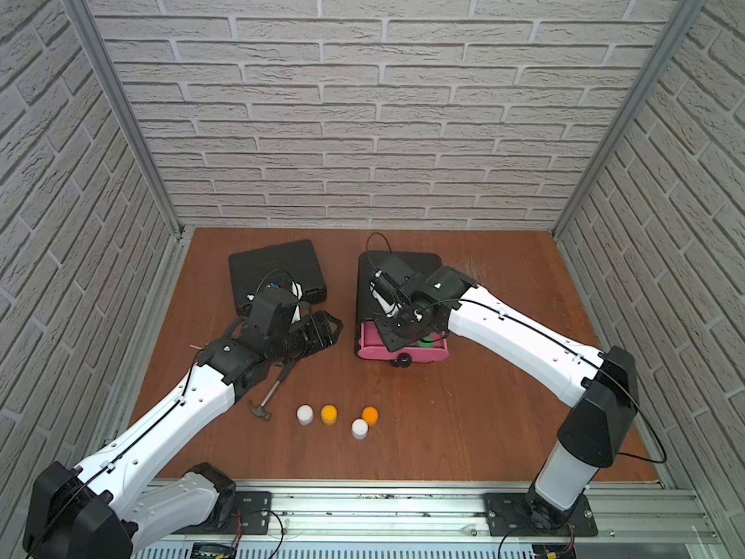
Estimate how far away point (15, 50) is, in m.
0.651
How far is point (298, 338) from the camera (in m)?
0.675
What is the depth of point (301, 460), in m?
0.820
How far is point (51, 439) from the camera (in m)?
0.752
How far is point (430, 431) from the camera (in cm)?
85.7
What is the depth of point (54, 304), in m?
0.748
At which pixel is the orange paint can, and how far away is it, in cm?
(370, 414), 84.4 cm
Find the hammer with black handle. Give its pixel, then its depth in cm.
(261, 411), 87.2 cm
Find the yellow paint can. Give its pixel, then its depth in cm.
(329, 415), 85.2 cm
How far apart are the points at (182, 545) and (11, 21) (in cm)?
93.2
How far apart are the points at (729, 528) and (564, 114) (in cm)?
89.3
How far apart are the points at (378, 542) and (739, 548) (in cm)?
62.5
